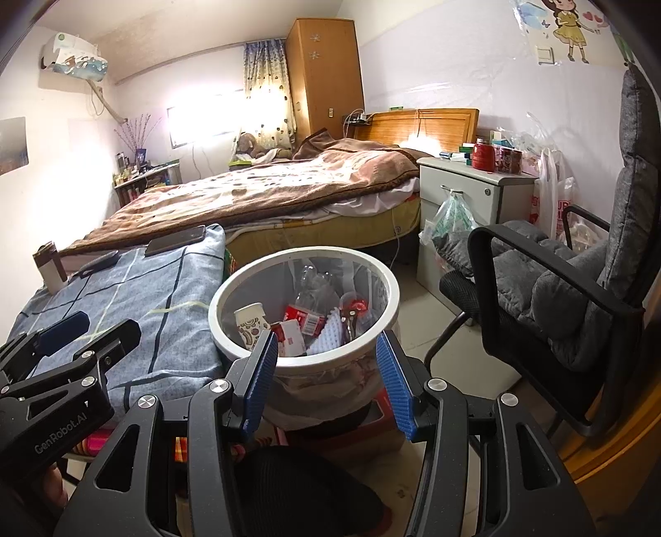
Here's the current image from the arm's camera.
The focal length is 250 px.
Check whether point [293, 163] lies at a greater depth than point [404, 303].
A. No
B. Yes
B
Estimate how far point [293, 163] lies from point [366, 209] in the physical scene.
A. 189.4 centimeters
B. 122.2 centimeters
B
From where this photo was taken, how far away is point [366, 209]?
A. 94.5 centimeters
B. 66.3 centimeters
A
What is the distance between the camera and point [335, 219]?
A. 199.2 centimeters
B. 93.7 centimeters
B
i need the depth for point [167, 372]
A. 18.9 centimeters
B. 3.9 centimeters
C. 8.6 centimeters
A
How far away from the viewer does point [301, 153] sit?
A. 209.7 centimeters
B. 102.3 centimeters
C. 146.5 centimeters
A
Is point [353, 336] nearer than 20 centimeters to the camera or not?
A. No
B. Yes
A
